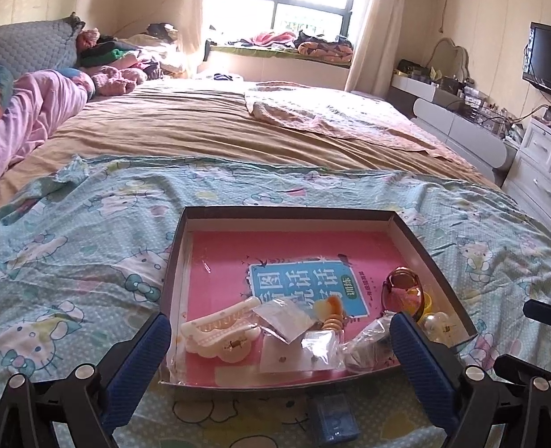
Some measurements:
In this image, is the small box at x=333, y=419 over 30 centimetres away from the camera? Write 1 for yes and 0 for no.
0

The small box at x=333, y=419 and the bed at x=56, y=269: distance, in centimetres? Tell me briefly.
approx 34.4 centimetres

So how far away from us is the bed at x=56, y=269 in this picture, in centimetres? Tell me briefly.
The depth is 26.0 centimetres.

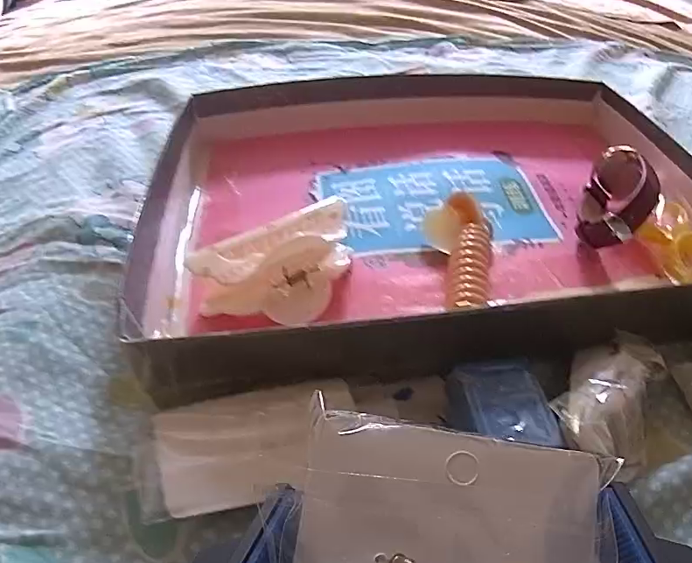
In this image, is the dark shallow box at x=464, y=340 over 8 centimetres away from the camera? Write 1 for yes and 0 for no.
1

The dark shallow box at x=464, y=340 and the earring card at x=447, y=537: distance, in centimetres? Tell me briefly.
approx 9.8 centimetres

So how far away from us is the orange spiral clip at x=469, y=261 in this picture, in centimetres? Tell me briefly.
The depth is 22.3 centimetres.

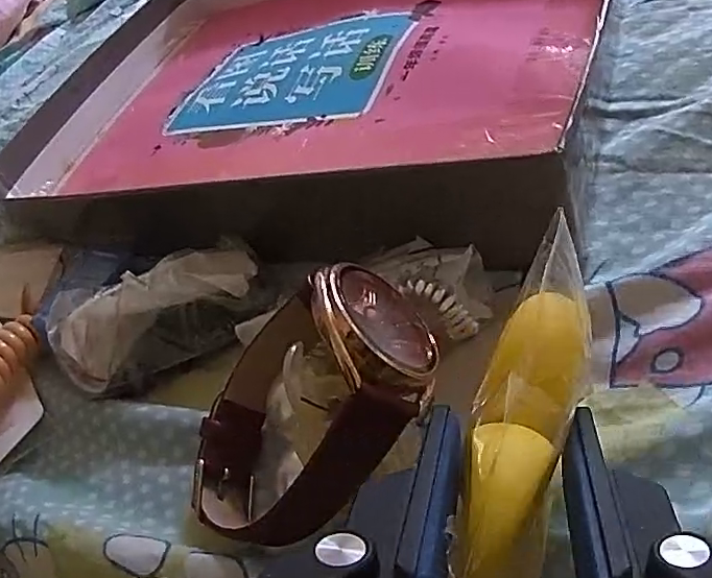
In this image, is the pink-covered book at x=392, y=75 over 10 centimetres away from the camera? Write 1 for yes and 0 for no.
1

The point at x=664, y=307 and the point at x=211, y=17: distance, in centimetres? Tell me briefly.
approx 37.9 centimetres

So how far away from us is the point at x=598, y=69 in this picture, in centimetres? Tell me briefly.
The depth is 17.7 centimetres.

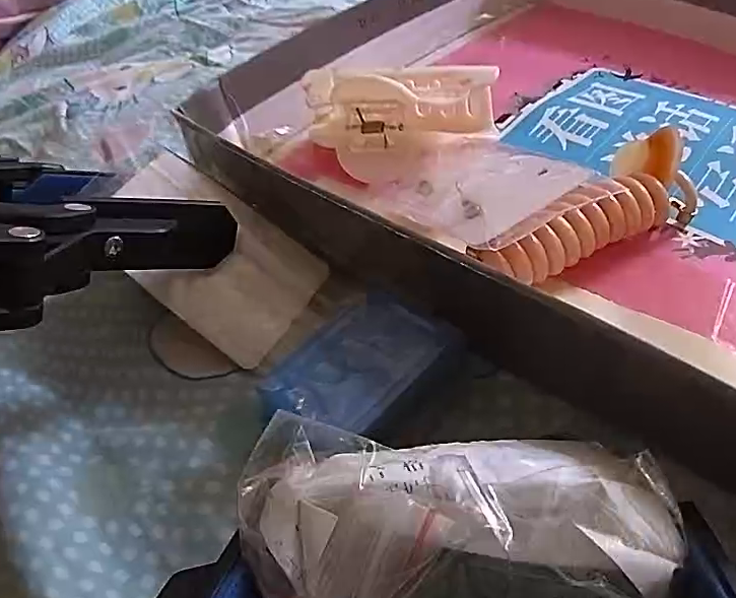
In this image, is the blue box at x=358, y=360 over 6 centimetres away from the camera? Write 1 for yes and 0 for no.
1

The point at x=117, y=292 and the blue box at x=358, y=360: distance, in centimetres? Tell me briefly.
approx 10.7 centimetres

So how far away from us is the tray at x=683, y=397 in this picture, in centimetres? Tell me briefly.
The depth is 10.6 centimetres.

